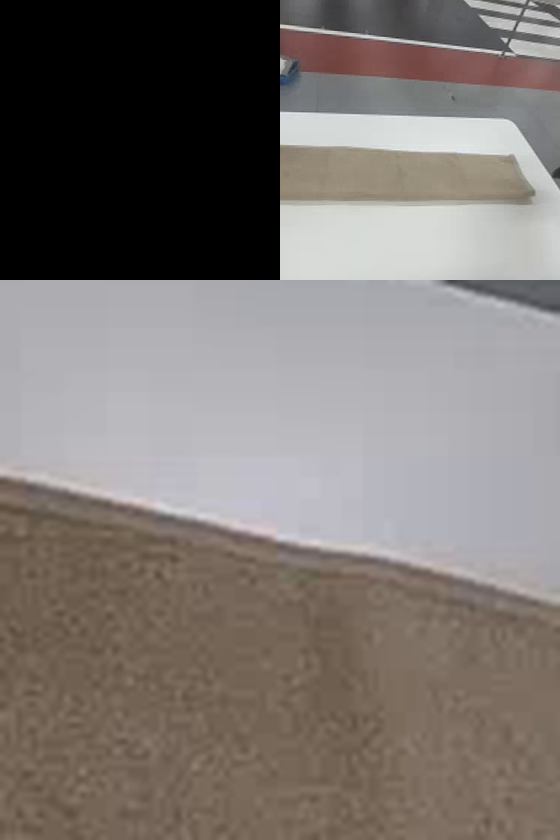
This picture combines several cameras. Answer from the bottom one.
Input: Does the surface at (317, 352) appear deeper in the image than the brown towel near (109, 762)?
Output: Yes
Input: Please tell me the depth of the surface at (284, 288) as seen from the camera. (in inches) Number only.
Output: 18.2
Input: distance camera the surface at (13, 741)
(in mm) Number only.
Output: 299
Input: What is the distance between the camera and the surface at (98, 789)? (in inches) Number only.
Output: 12.1
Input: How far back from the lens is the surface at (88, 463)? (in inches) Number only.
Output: 14.2
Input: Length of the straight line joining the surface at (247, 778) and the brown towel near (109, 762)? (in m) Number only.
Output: 0.042
